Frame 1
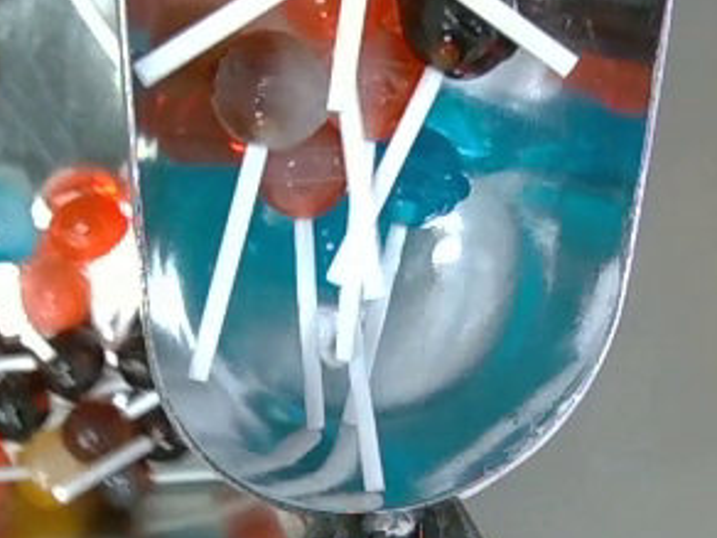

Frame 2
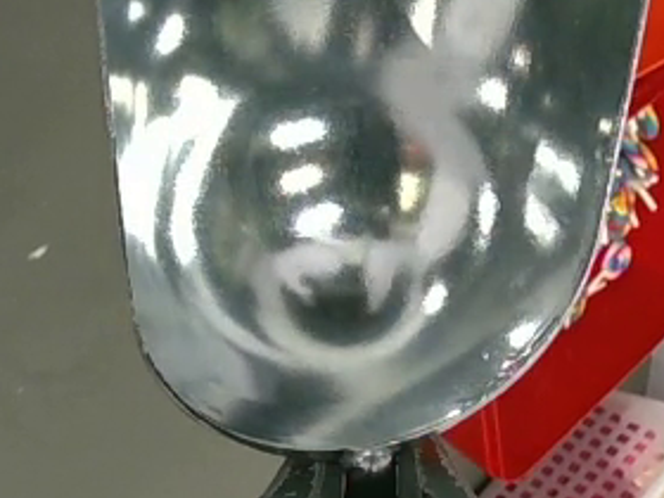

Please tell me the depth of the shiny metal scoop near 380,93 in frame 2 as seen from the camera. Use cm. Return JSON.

{"estimate_cm": 11.7}

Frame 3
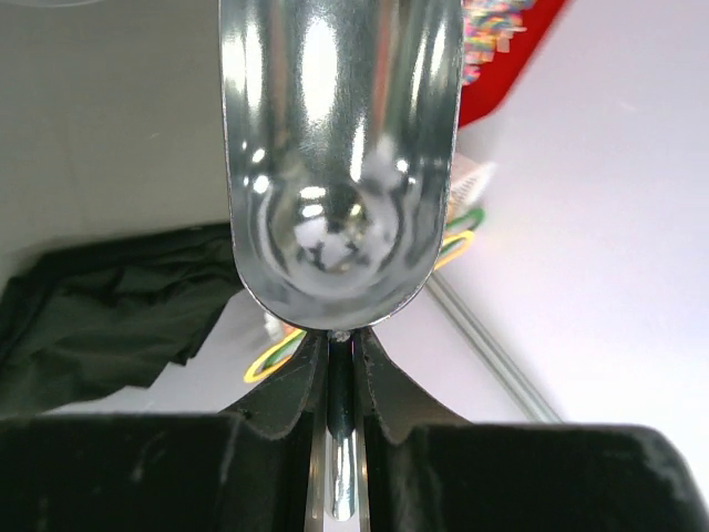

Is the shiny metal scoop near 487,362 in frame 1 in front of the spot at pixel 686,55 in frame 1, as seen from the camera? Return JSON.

{"estimate": true}

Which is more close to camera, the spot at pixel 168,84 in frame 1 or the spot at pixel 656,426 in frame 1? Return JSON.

{"estimate": "spot at pixel 168,84 in frame 1"}

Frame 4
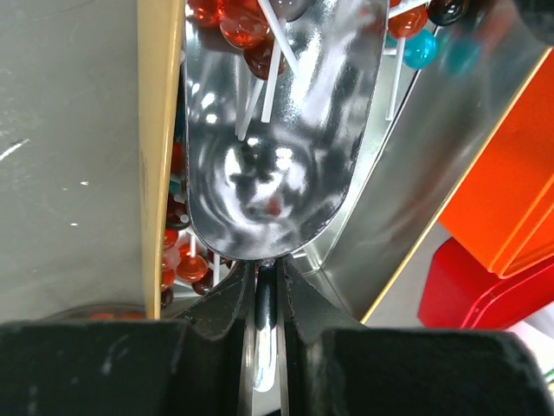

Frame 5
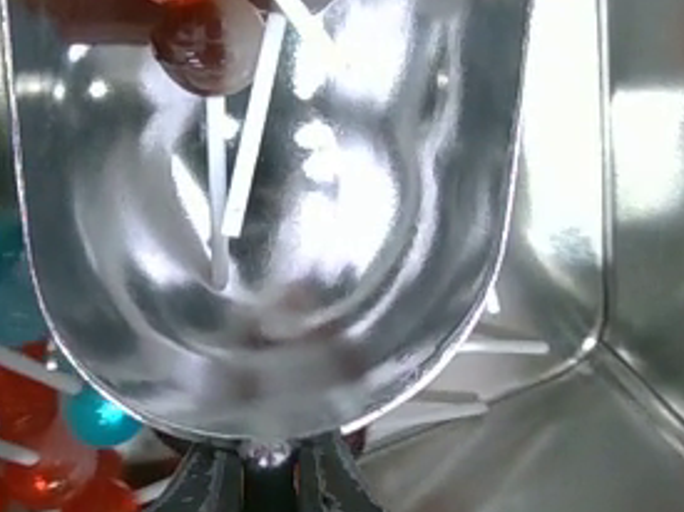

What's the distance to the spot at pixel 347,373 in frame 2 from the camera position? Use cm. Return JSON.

{"estimate_cm": 11.5}

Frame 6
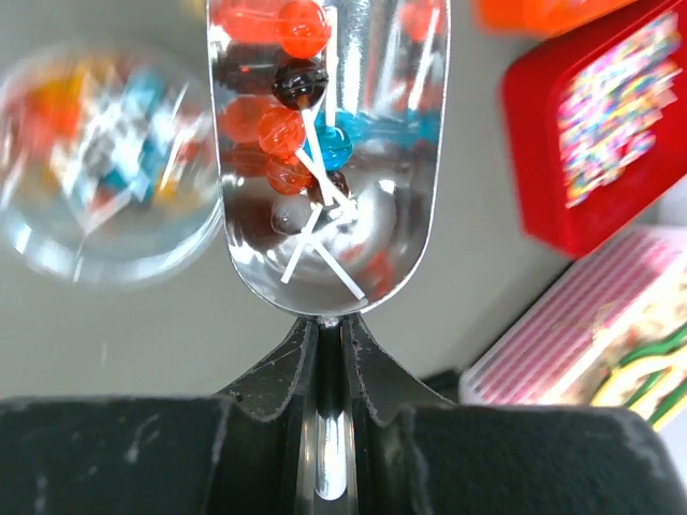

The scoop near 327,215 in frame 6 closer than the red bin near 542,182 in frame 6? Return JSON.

{"estimate": true}

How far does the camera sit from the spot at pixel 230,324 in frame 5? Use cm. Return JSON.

{"estimate_cm": 12.8}

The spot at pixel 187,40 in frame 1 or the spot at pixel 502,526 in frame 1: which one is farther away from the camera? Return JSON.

{"estimate": "spot at pixel 502,526 in frame 1"}

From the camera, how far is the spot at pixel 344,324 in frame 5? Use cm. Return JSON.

{"estimate_cm": 13.1}

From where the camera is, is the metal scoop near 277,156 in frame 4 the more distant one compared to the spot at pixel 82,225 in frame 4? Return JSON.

{"estimate": false}

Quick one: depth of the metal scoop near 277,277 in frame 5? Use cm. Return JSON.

{"estimate_cm": 13.0}

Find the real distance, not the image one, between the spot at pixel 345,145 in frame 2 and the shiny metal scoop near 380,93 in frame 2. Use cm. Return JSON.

{"estimate_cm": 0.8}

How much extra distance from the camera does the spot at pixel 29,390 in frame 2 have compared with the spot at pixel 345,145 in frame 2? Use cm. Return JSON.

{"estimate_cm": 21.3}

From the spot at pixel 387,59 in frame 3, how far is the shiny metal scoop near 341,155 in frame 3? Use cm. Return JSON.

{"estimate_cm": 2.5}

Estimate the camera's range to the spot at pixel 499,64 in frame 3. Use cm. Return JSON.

{"estimate_cm": 51.0}

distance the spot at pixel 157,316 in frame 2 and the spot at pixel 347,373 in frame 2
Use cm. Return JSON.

{"estimate_cm": 2.4}

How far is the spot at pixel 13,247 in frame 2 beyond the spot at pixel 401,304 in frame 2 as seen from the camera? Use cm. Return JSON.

{"estimate_cm": 18.7}

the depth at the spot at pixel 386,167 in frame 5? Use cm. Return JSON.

{"estimate_cm": 13.3}

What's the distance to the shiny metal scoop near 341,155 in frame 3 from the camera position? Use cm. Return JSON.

{"estimate_cm": 11.1}

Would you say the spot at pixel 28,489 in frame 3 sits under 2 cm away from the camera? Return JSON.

{"estimate": false}

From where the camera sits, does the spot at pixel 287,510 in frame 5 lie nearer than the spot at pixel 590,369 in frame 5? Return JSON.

{"estimate": true}

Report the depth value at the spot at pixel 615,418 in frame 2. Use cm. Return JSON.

{"estimate_cm": 56.4}

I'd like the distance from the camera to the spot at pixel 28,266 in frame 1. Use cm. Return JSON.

{"estimate_cm": 18.5}

